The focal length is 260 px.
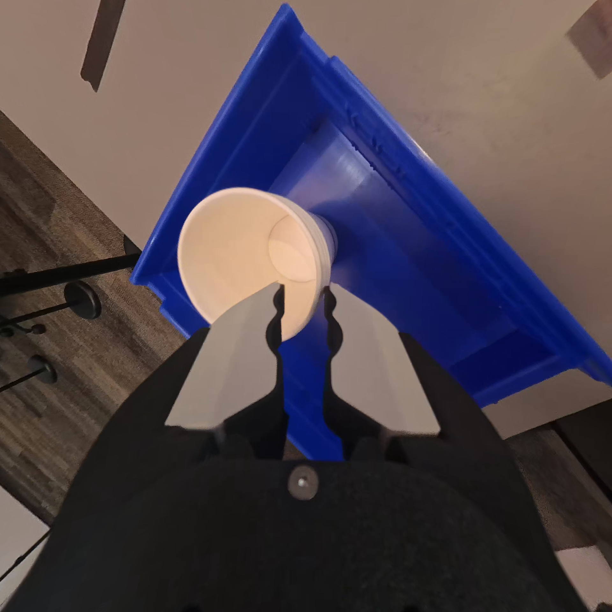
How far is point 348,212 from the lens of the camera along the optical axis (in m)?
0.245

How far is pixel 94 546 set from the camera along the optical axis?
1.61 inches

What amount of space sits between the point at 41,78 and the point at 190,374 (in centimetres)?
43.7

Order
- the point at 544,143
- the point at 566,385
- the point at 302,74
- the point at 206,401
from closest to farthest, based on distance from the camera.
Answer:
the point at 206,401
the point at 302,74
the point at 544,143
the point at 566,385

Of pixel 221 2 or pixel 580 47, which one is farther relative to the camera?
pixel 221 2

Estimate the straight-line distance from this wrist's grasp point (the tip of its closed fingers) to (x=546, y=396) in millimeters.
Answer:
281

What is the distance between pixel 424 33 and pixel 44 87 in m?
0.400

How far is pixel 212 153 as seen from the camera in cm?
16.9

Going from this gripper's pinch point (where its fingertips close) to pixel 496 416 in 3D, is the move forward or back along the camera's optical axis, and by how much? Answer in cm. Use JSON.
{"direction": "forward", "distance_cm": 13.2}

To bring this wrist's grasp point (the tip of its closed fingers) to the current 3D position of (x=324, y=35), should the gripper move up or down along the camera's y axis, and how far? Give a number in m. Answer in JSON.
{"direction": "up", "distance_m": 0.208}

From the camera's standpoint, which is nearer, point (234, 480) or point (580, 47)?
point (234, 480)

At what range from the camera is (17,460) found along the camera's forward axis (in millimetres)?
2701

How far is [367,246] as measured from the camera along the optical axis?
0.251 metres

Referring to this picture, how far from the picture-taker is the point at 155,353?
4.968 ft

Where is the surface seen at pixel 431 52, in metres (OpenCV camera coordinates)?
(0.094, -0.190, 0.192)

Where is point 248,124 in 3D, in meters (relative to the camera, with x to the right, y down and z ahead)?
(-0.038, -0.120, 0.170)

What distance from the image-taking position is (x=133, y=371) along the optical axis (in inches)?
64.37

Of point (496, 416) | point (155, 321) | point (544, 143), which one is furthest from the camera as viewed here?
point (155, 321)

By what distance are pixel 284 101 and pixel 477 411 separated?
0.208 m

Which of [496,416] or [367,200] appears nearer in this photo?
[367,200]

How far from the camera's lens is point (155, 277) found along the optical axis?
9.13 inches

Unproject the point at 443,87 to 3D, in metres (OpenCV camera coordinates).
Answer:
(0.106, -0.168, 0.198)

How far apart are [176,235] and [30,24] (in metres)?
0.308

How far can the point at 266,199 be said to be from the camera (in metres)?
0.132

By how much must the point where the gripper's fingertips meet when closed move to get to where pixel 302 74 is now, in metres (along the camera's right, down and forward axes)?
(-0.001, -0.139, 0.022)

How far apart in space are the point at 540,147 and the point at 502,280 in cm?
11.6

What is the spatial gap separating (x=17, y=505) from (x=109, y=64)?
4750mm
